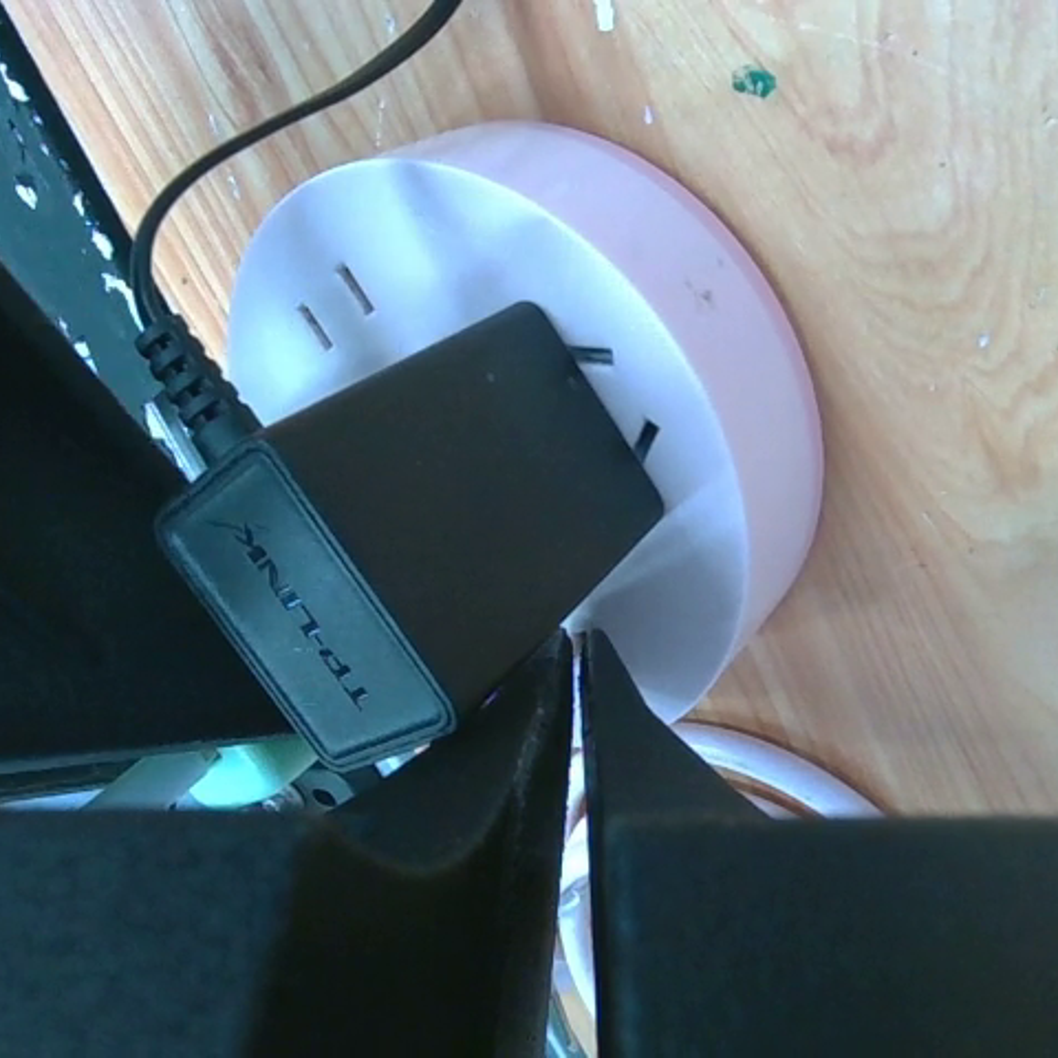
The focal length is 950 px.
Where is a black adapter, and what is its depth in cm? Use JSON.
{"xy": [391, 541], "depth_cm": 9.6}
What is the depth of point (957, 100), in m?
0.113
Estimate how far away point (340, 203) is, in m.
0.132
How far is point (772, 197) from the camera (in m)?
0.131
